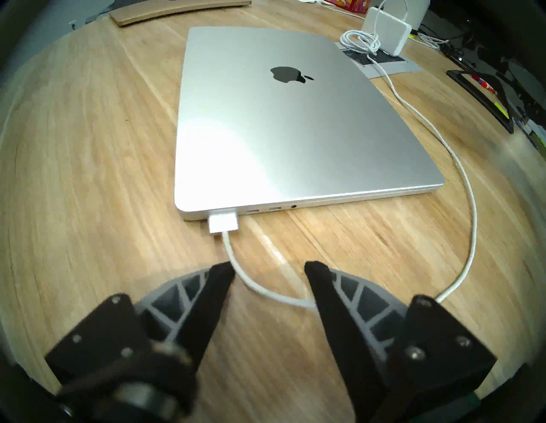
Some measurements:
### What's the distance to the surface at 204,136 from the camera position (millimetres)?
148 millimetres

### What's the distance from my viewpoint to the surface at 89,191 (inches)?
5.1 inches

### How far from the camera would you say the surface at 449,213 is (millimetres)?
171 millimetres

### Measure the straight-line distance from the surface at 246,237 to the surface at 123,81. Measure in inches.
9.1 inches

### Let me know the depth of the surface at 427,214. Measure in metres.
0.166 metres

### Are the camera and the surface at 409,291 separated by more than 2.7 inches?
Yep

